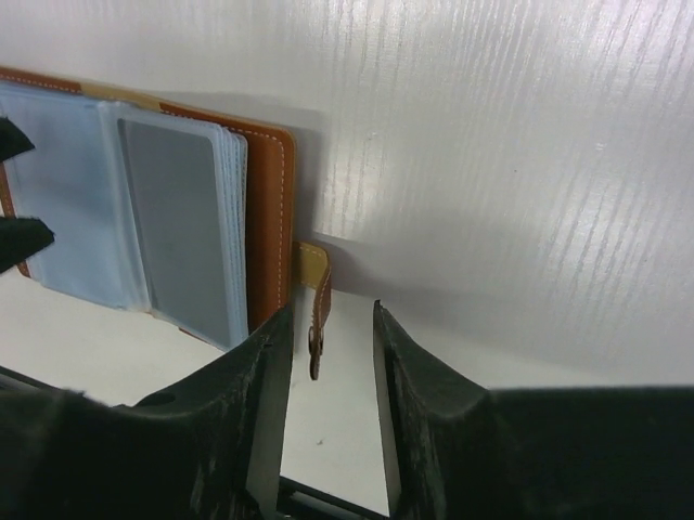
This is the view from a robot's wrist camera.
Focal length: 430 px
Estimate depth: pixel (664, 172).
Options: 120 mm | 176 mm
120 mm

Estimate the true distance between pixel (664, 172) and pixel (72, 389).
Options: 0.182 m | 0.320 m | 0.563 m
0.320 m

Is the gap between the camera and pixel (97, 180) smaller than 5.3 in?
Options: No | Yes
No

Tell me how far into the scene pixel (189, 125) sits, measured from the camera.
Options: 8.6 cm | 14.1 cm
14.1 cm

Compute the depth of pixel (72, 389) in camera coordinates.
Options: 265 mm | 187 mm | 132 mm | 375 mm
265 mm

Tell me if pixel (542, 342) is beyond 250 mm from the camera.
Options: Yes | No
No

